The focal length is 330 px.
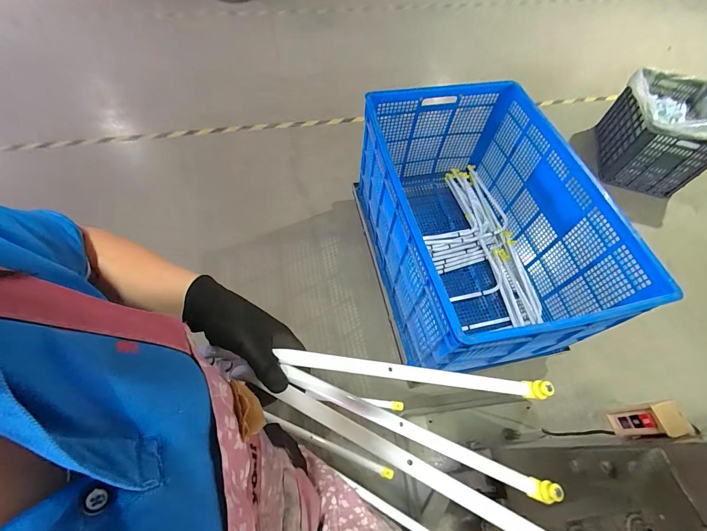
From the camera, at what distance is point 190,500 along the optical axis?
169mm

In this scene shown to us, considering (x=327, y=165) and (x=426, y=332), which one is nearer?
(x=426, y=332)

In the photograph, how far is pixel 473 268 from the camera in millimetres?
1540

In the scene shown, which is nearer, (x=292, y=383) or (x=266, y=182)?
(x=292, y=383)

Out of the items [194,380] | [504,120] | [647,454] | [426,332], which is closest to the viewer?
[194,380]

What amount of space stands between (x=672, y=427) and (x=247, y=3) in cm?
265.8

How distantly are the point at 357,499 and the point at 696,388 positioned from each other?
5.527 ft

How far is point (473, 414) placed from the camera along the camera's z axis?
1.213 meters

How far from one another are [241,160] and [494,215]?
1476mm

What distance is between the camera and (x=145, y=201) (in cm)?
208.2

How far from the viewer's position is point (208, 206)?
6.949ft

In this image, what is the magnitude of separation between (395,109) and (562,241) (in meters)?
0.834

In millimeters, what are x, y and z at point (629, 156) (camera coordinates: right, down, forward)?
(1535, -607, 1817)

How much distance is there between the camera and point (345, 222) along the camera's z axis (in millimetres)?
1647

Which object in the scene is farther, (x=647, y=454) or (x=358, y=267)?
(x=358, y=267)

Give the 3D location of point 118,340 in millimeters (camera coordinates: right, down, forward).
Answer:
(-146, 47, 201)

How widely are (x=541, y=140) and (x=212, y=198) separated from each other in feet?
5.993

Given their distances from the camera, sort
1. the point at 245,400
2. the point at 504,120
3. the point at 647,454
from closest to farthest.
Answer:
the point at 245,400 < the point at 647,454 < the point at 504,120

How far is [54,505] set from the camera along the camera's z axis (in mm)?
138

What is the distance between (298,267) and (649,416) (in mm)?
1398

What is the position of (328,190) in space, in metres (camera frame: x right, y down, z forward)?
(-0.154, -0.464, 2.025)

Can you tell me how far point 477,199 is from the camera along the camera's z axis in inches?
63.51

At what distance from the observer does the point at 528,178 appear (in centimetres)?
140.3
